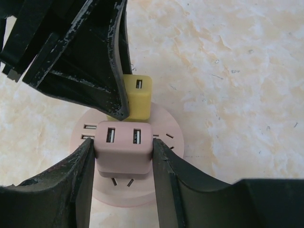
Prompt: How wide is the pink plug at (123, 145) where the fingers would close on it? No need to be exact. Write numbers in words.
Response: Four centimetres

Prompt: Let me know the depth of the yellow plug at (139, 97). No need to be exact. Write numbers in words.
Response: Seventeen centimetres

